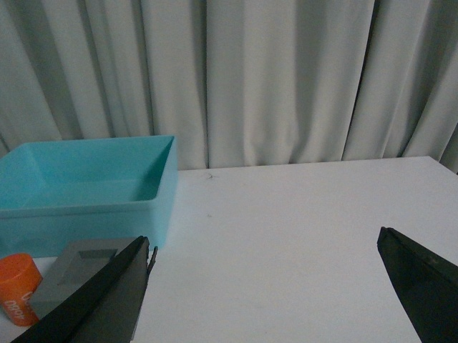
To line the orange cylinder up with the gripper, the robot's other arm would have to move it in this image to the right.
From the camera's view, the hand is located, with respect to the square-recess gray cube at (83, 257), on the right.
